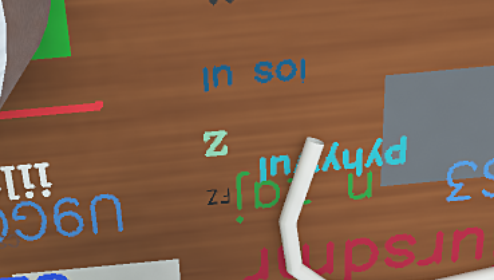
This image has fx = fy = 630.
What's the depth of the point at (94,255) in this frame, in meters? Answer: 0.234 meters
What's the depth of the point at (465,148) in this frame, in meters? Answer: 0.246 meters
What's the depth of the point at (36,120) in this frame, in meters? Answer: 0.212 meters
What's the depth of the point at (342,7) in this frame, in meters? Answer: 0.219 meters
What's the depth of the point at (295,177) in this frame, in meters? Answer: 0.233 meters
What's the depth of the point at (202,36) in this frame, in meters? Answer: 0.213 meters
